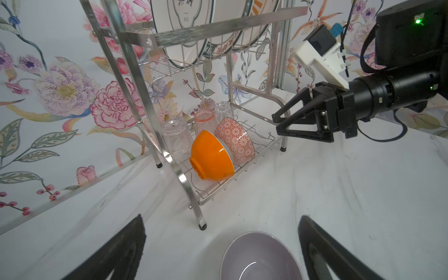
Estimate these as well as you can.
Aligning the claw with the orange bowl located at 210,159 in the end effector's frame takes 2 centimeters left and 9 centimeters down.
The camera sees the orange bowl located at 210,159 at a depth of 31 centimeters.
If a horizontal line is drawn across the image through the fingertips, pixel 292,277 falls below it.
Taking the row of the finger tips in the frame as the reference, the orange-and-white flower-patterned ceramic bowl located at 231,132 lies above it.
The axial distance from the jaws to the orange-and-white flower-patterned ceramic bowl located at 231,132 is 24 centimeters.
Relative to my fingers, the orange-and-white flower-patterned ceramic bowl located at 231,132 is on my right.
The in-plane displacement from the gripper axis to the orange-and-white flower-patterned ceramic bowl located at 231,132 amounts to 2 centimeters right and 6 centimeters down.
